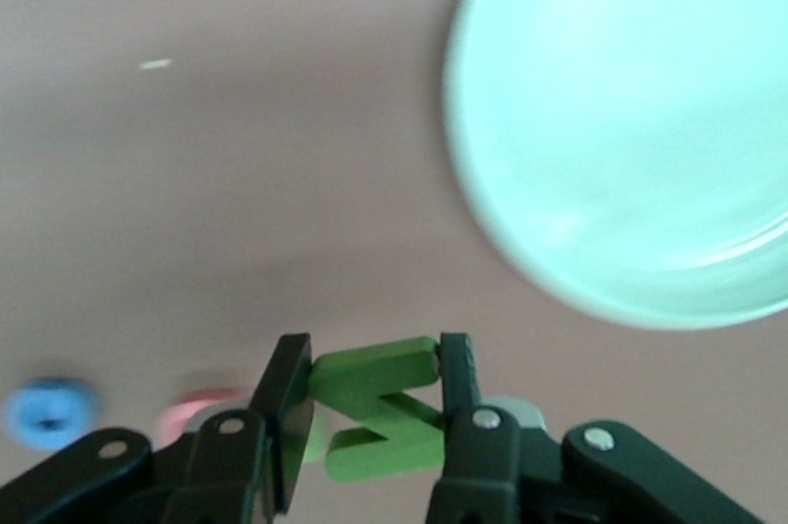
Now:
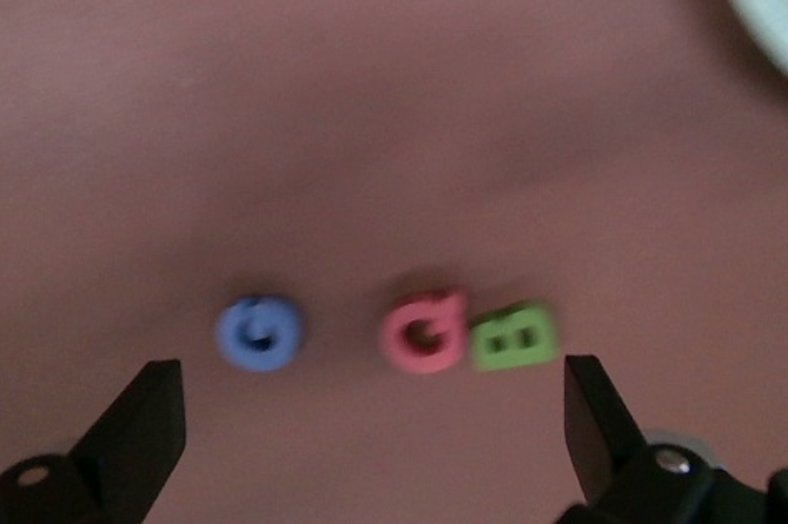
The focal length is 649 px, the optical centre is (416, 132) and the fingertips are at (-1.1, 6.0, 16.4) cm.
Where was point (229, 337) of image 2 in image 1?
[13, 418]
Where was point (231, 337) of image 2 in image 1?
[16, 418]
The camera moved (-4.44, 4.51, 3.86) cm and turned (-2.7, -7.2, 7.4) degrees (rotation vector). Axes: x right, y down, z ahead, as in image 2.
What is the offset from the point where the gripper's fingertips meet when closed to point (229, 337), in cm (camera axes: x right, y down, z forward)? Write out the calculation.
In image 1: (13, 418)
Lens distortion: small
With the camera's turn undone = (13, 418) rotated by (2.7, 7.2, -7.4) degrees = (159, 406)
Shift in x = 159 - 229 = -70 px
Pixels from centre = 159 - 416 = -257 px
Depth = (focal length * move right - pixels from centre * move ahead) / shift = (649 * (-4.44) - (-257) * 3.86) / (-70) = (-2881.56 - (-992.02)) / (-70) = -1889.54 / (-70) = 27.0 cm
Right of the camera = (x - centre x) * depth / focal length = (229 - 416) * 27.0 / 649 = -7.8 cm
Down from the camera = (y - centre y) * depth / focal length = (337 - 132) * 27.0 / 649 = 8.5 cm
Offset = (right, down, depth) - fingertips = (-7.8, 8.5, 27.0) - (-1.1, 6.0, 16.4) = (-6.7, 2.5, 10.6) cm
Would closing now pinch that exact spot? no
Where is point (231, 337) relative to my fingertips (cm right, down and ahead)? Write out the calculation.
In image 1: (16, 418)
Lens distortion: small
With the camera's turn undone = (16, 418) rotated by (2.7, 7.2, -7.4) degrees = (161, 406)
Shift in x = 161 - 231 = -70 px
Pixels from centre = 161 - 416 = -255 px
Depth = (focal length * move right - pixels from centre * move ahead) / shift = (649 * (-4.44) - (-255) * 3.86) / (-70) = (-2881.56 - (-984.3)) / (-70) = -1897.26 / (-70) = 27.1 cm
Right of the camera = (x - centre x) * depth / focal length = (231 - 416) * 27.1 / 649 = -7.7 cm
Down from the camera = (y - centre y) * depth / focal length = (337 - 132) * 27.1 / 649 = 8.6 cm
Offset = (right, down, depth) - fingertips = (-7.7, 8.6, 27.1) - (-1.1, 6.0, 16.4) = (-6.6, 2.6, 10.7) cm
Would closing now pinch that exact spot? no
